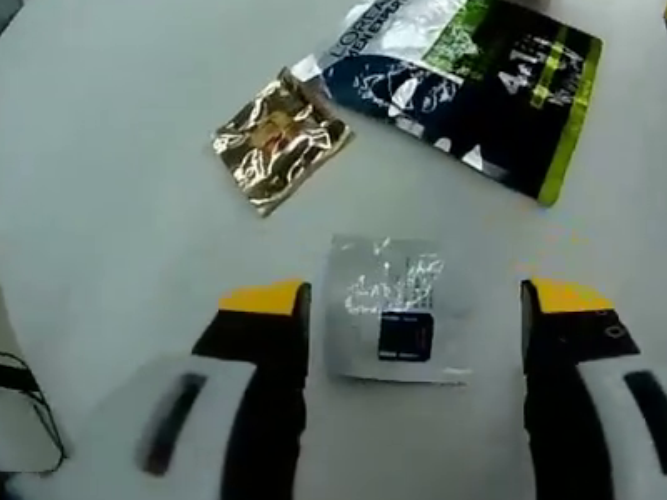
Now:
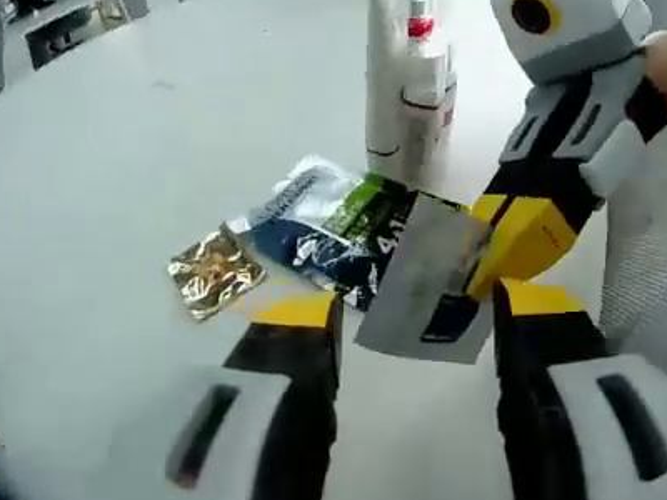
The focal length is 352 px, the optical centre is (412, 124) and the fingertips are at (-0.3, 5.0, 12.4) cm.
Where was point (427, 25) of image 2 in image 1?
out of view
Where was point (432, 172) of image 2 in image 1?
out of view
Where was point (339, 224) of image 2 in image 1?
[444, 56]
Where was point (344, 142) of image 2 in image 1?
out of view
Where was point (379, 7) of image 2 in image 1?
out of view
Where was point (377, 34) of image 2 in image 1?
out of view
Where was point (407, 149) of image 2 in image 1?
out of view
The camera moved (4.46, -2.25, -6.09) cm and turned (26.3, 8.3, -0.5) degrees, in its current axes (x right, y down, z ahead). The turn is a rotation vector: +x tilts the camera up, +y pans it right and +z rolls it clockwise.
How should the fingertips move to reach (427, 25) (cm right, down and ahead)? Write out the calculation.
Match in image 1: out of view, so can't triangulate
Depth by eye ≈ 28.3 cm
Right of the camera = (x - centre x) · depth / focal length = (427 - 412) · 28.3 / 352 = 1.2 cm
Down from the camera = (y - centre y) · depth / focal length = (25 - 124) · 28.3 / 352 = -8.0 cm
Offset = (right, down, depth) - fingertips = (1.2, -8.0, 28.3) - (-0.3, 5.0, 12.4) = (1.5, -13.0, 15.9) cm
If I closed now, would that point be between the fingertips? no
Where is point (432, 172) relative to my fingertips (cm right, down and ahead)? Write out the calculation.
Match in image 1: out of view, so can't triangulate
Depth by eye ≈ 30.1 cm
Right of the camera = (x - centre x) · depth / focal length = (432 - 412) · 30.1 / 352 = 1.7 cm
Down from the camera = (y - centre y) · depth / focal length = (172 - 124) · 30.1 / 352 = 4.1 cm
Offset = (right, down, depth) - fingertips = (1.7, 4.1, 30.1) - (-0.3, 5.0, 12.4) = (2.0, -0.9, 17.7) cm
If I closed now, would that point be between the fingertips? no
